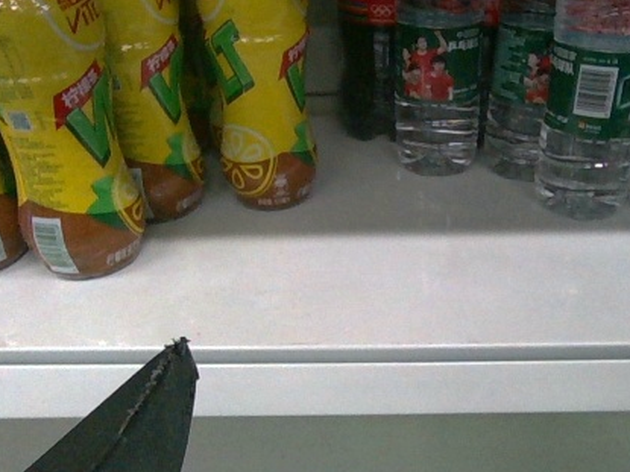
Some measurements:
At what distance from the camera does the point at (441, 190) appear in metres? Answer: about 0.447 metres
Quick one: depth of the point at (264, 217) in metres? Answer: about 0.428 metres
What's the camera's distance to the point at (378, 289) in metres? Answer: about 0.350 metres
When you look at this photo, can you tell me which of the two, the point at (87, 32) or the point at (328, 222), is positioned farther away from the camera that took it? Answer: the point at (328, 222)
Next, the distance between the point at (87, 32) and the point at (441, 190). (Unit: metres) Answer: about 0.254 metres
What's the depth of the point at (413, 333) in this frame in metres? Answer: about 0.314 metres
